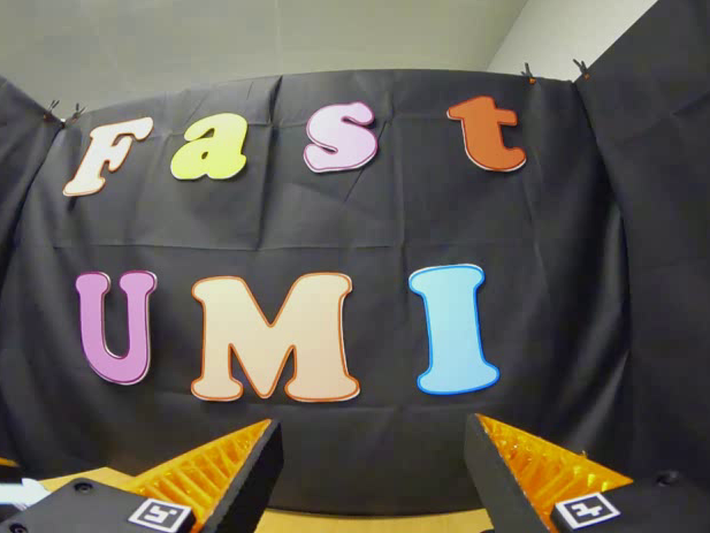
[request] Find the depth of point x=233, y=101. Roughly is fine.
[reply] 0.95 meters
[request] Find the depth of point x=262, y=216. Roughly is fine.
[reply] 0.83 meters
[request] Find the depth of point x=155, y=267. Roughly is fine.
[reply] 0.79 meters
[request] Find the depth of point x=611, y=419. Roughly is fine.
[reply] 0.64 meters
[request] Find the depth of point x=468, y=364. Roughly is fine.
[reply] 0.70 meters
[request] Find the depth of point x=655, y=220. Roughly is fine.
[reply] 0.62 meters
